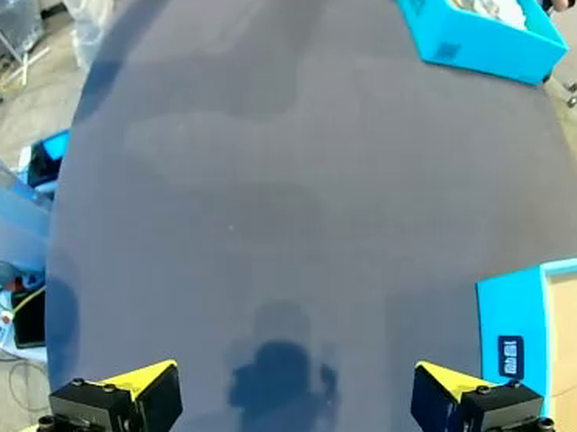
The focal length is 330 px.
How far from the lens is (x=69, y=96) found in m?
1.47

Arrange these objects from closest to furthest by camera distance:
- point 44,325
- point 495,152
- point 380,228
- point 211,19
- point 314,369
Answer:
1. point 314,369
2. point 380,228
3. point 495,152
4. point 211,19
5. point 44,325

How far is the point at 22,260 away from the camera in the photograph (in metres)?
0.66

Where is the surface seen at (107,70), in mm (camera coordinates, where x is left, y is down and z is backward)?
(350, -292, -522)

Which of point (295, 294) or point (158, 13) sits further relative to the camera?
point (158, 13)

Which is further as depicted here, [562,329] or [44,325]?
[44,325]

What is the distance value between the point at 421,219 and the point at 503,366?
9.26 inches

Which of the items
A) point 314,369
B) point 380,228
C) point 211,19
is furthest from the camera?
point 211,19

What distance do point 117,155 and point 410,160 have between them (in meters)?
0.45

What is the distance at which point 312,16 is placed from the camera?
22.12 inches

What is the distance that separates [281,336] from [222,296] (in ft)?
0.30

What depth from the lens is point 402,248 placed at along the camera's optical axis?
1.380ft

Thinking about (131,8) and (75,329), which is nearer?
(75,329)

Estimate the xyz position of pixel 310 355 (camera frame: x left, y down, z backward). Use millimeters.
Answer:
(-27, 172, -377)

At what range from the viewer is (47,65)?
5.208 ft

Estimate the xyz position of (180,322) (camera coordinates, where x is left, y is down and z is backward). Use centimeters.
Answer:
(14.0, 13.5, -38.7)

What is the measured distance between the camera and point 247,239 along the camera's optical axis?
1.386ft

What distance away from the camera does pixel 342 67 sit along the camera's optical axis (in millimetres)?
516

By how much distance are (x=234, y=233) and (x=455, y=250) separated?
30.8 centimetres

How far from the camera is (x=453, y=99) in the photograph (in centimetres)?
50.4

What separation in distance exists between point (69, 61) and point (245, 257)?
208.8 cm

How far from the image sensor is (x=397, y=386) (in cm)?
36.4

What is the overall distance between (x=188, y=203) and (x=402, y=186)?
0.30 meters
